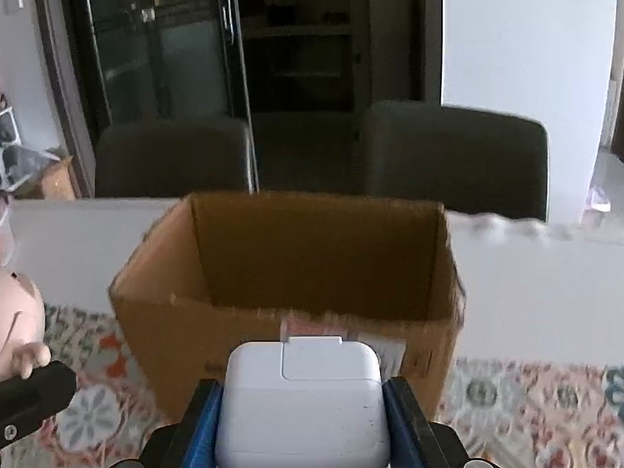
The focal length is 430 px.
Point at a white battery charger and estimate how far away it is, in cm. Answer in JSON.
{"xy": [301, 423], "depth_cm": 10.0}
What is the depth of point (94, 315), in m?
0.499
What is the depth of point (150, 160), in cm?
78.1
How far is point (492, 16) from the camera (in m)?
1.062
